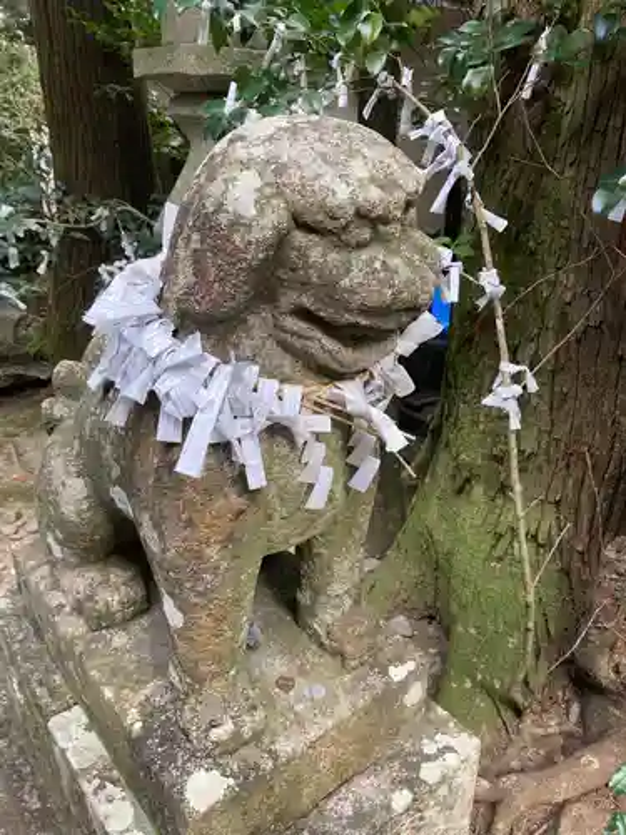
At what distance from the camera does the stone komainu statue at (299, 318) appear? 46.1 inches.
